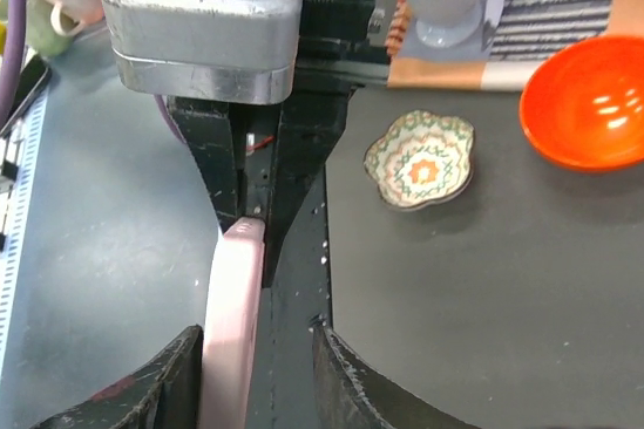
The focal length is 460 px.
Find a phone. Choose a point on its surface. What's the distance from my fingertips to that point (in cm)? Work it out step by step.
Where the fingertips would meet: pixel (259, 335), depth ≈ 14.9 cm
Phone: pixel (229, 341), depth ≈ 11.9 cm
Forward = object depth - fingertip depth = 11.9 - 14.9 = -3.0 cm
Right of the fingertips ≈ -0.7 cm
Down from the fingertips ≈ -0.2 cm
Total distance = √(forward² + right² + down²) = √((-3.0)² + (-0.7)² + (-0.2)²) = 3.1 cm
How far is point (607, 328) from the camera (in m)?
0.352
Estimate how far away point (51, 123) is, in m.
0.737
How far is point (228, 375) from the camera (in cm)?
12.0
